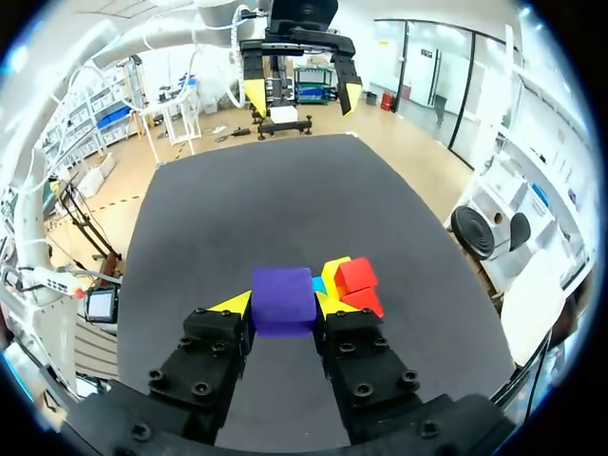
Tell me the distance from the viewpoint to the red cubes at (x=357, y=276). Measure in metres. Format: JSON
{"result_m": 0.17}
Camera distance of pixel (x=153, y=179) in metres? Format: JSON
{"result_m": 0.48}
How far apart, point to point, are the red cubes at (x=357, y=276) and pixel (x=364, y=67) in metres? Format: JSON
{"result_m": 5.21}
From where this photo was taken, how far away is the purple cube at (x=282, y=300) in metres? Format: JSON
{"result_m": 0.08}
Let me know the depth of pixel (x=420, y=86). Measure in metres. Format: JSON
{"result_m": 2.62}
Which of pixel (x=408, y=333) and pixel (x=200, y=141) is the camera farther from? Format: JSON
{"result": "pixel (x=200, y=141)"}
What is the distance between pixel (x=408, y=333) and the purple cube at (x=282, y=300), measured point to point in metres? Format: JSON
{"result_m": 0.26}
